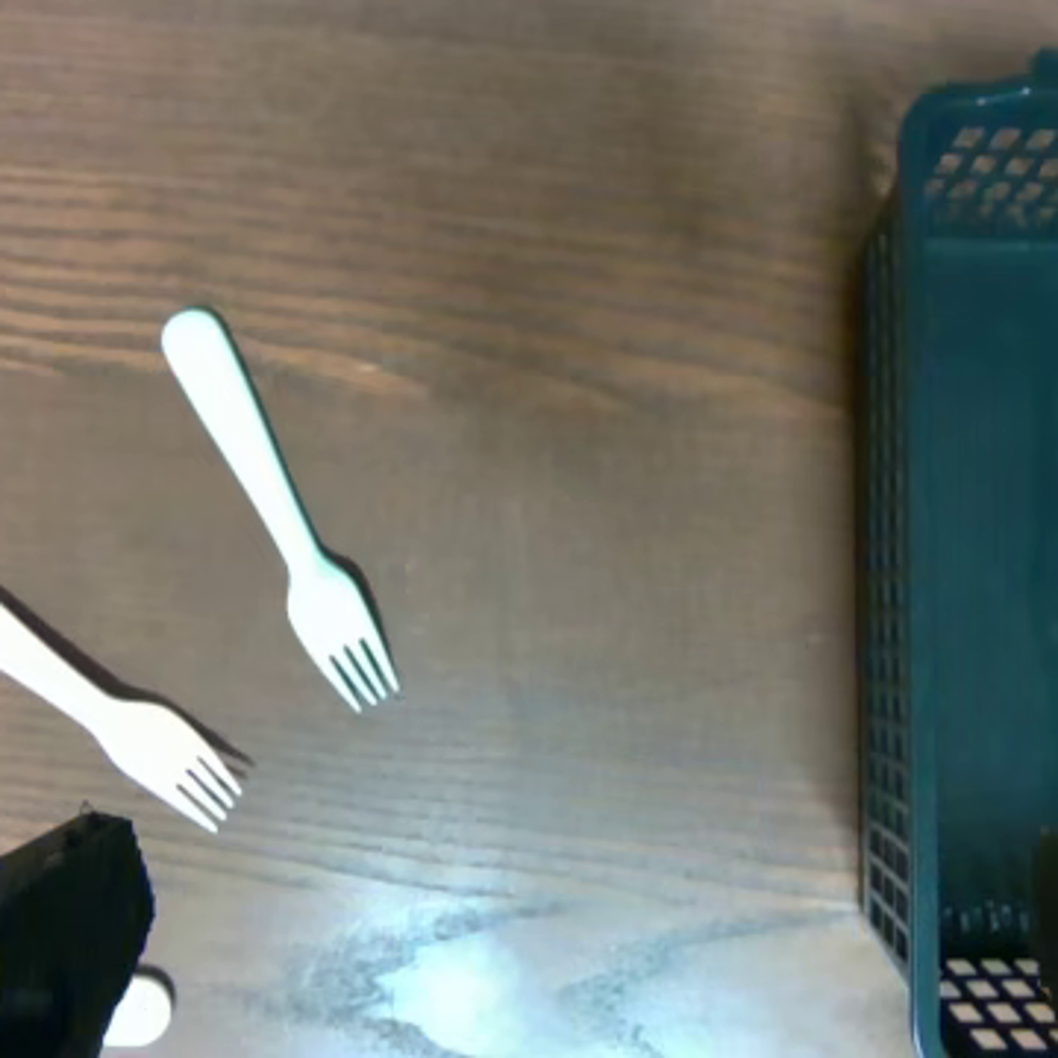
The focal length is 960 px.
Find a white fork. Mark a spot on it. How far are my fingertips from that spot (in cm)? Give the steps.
Where the fingertips would meet: at (568, 868), depth ≈ 9.5 cm
White fork: at (330, 615), depth ≈ 34.3 cm
Forward = object depth − fingertip depth = 34.3 − 9.5 = 24.8 cm
Right of the fingertips ≈ -8.8 cm
Down from the fingertips ≈ -0.3 cm
Total distance = √(forward² + right² + down²) = √(24.8² + (-8.8)² + (-0.3)²) = 26.3 cm
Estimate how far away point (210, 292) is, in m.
0.36
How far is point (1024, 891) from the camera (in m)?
0.35
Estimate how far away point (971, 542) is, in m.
0.36
